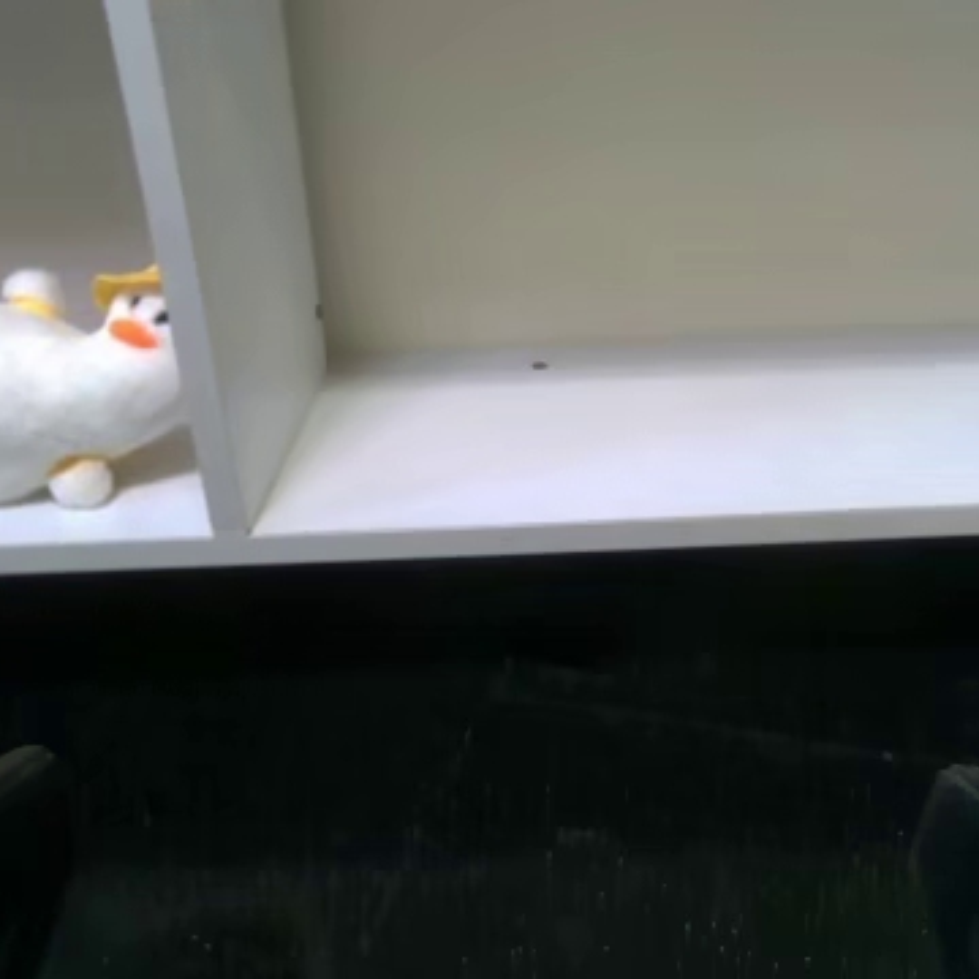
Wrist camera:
If you ran np.flipud on the photo, which side would the white duck plush appear on, right or left?
1) left
2) right
Answer:
1
When laying out callouts, which side of the white duck plush, right or left, is nearer the gripper?
1) left
2) right
Answer:
2
